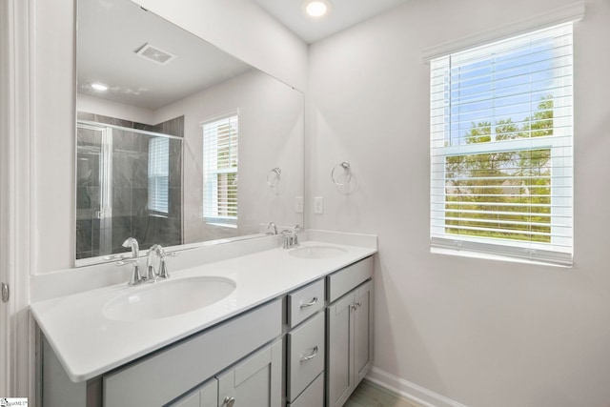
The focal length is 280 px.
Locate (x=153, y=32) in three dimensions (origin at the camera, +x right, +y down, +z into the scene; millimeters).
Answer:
(-711, -803, 1294)

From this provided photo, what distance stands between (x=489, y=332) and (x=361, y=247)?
833mm

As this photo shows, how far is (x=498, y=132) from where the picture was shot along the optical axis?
4.88 feet

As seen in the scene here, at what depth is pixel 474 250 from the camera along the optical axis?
1562 mm

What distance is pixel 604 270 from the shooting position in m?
1.21

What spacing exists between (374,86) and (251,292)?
5.07 feet

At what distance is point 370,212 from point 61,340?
5.31 feet

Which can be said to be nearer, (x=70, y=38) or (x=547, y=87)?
(x=70, y=38)

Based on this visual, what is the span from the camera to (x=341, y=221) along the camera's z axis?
2.03 metres

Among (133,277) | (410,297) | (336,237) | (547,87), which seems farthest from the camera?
(336,237)

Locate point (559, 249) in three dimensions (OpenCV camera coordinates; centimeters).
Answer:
(123, 22, 133)

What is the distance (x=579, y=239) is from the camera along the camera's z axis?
126 cm

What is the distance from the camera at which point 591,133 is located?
123 cm

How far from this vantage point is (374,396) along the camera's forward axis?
173 centimetres

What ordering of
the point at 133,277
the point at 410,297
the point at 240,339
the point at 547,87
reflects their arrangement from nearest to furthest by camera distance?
the point at 240,339 → the point at 133,277 → the point at 547,87 → the point at 410,297

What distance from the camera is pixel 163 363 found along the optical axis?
736 millimetres

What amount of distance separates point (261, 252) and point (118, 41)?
1.31 meters

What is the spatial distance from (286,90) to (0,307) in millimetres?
1853

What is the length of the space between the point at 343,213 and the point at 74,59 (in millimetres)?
1635

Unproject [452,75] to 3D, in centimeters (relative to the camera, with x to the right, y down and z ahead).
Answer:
(87, -76, 163)

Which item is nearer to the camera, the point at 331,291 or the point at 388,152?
the point at 331,291

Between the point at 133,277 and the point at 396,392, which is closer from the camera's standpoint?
the point at 133,277

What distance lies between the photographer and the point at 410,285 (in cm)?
173
